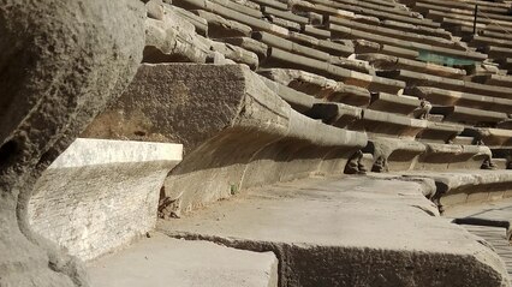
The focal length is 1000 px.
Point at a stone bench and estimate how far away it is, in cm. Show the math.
Position in the image: (222, 131)
Edge pixels: (107, 109), (350, 155)
Size in pixels = √((350 - 107)² + (155 - 109)²) = 247 px
Physical size ≈ 100.0 cm
Distance = focal length · physical size / size in pixels = 1000 · 100.0 / 247 = 404.9 cm
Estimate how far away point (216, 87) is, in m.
3.847
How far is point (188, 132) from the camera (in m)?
3.864
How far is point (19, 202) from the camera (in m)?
2.547
